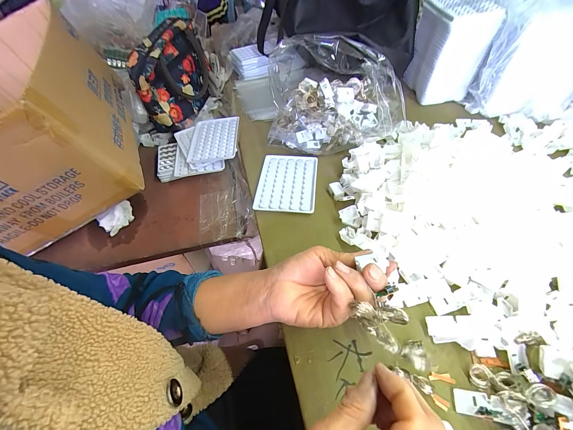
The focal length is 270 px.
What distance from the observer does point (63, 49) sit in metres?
0.382

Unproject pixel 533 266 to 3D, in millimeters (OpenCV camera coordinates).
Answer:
(288, 60, 309)

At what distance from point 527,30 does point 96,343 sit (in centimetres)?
69.6

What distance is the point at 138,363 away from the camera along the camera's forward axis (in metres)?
0.237

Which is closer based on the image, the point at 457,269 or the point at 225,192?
the point at 457,269

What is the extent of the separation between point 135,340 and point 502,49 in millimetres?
670

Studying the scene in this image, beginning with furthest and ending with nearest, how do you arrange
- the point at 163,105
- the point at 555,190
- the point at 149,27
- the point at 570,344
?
1. the point at 149,27
2. the point at 163,105
3. the point at 555,190
4. the point at 570,344

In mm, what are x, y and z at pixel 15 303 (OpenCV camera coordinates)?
(-152, 50, 149)

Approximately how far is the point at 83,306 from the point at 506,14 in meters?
0.702

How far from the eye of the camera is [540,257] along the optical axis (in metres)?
0.313

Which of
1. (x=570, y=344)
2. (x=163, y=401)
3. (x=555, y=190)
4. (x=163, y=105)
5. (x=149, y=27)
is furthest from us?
(x=149, y=27)

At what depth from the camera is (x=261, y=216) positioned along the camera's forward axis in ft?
1.340

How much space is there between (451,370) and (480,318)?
6.9 cm

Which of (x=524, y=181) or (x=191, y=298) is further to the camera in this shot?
(x=524, y=181)

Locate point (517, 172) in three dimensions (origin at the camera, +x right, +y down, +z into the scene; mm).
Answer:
(358, -66, 411)

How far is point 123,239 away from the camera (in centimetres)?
44.1

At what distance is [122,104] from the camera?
1.682 ft

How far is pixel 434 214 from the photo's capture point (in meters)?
0.336

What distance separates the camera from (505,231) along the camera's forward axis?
326 millimetres

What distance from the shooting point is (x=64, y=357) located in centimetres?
19.6

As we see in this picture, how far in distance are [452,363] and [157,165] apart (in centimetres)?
56.1

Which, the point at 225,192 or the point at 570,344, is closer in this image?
the point at 570,344

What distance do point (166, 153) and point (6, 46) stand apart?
363 mm
